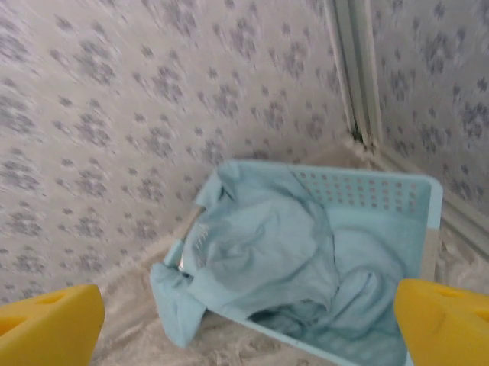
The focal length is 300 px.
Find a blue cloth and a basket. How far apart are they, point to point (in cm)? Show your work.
Blue cloth: pixel (265, 261), depth ≈ 36.1 cm
Basket: pixel (394, 206), depth ≈ 37.6 cm
Difference in the image plane ≈ 17.7 cm
Depth difference = 37.6 - 36.1 = 1.5 cm
Total distance = sqrt(difference in the image plane^2 + depth difference^2) = sqrt(17.7^2 + 1.5^2) = 17.8 cm
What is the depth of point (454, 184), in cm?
41.1
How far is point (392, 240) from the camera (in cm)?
37.0
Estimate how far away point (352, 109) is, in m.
0.513
